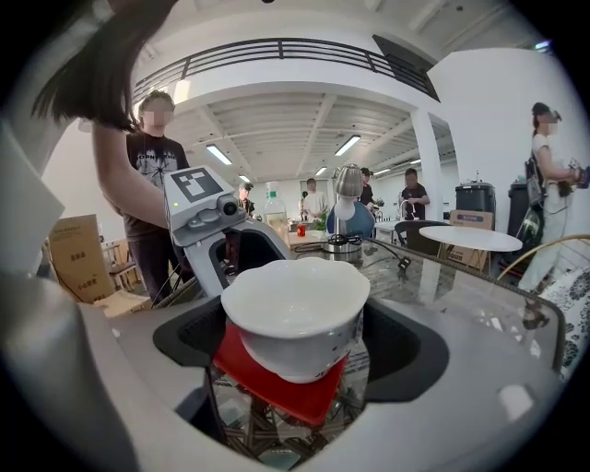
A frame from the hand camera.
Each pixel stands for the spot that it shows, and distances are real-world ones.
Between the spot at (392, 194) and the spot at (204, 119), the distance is 19.2 feet.
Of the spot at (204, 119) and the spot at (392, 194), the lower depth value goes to the spot at (204, 119).
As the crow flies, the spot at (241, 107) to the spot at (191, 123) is 3.2 feet.
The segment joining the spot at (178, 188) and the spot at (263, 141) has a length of 12.2 feet.
